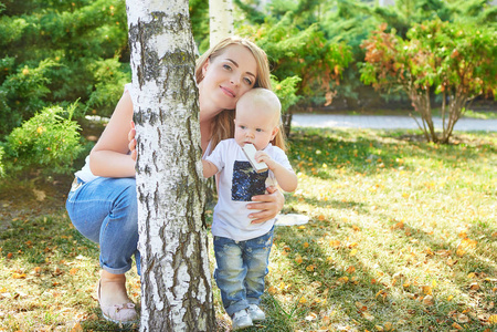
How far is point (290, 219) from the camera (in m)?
3.916
